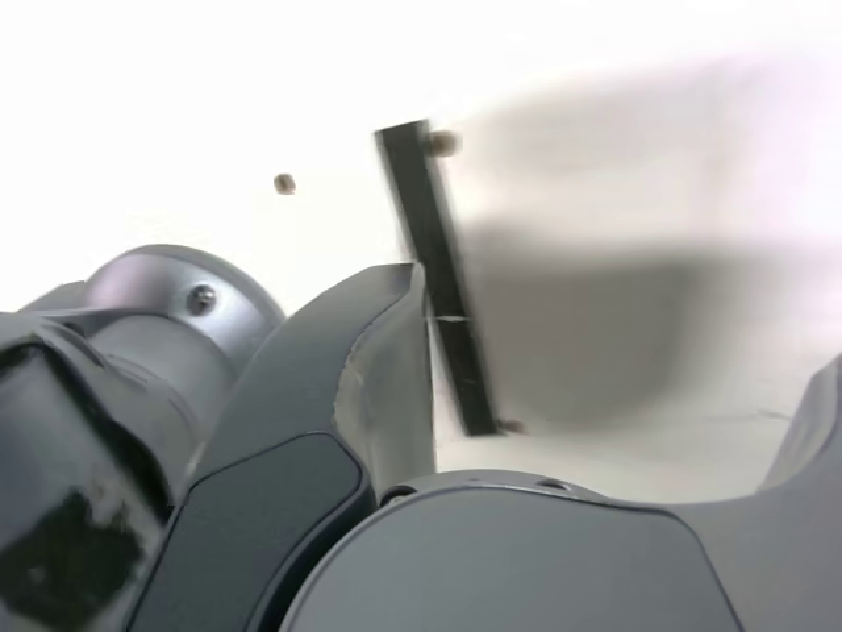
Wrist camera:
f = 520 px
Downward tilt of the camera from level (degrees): 58 degrees
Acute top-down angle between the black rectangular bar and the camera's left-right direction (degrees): 74 degrees
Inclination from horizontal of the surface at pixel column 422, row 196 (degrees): 0 degrees
